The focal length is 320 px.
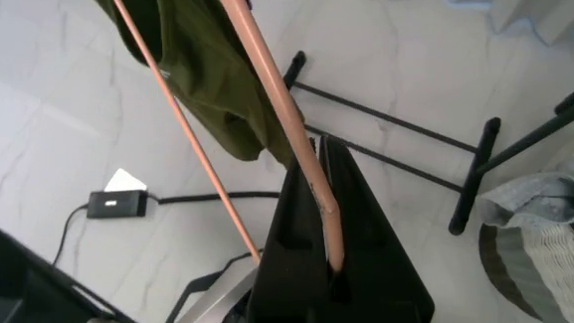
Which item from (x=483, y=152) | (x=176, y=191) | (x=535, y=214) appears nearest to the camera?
(x=535, y=214)

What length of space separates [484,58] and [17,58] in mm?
1976

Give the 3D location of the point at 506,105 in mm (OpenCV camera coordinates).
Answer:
(746, -189, 1072)

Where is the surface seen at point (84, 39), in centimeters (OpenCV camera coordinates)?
(-93.4, -56.3, 145.6)

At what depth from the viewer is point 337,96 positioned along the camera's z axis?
1.17 metres

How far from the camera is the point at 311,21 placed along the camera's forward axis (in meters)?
1.30

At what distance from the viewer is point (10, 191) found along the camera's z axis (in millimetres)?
1252

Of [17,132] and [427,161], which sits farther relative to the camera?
[17,132]

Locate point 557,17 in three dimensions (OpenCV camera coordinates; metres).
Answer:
(0.877, -0.467, 1.010)

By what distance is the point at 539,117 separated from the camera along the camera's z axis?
1042 millimetres

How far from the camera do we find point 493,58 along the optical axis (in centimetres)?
112.6

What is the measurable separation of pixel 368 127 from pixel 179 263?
0.80 meters

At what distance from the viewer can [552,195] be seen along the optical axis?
0.53 m

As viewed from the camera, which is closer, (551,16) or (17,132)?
(551,16)

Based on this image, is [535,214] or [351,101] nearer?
[535,214]

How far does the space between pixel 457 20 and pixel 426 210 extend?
2.421ft

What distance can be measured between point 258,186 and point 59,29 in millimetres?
1252

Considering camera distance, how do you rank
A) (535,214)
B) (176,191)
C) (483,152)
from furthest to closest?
1. (176,191)
2. (483,152)
3. (535,214)

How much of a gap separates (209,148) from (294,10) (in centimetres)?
67.7

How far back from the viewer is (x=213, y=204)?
114.1 cm

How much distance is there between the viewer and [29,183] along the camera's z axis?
1.25 meters

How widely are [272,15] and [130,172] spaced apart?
853mm

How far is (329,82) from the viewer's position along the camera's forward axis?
120.5 cm
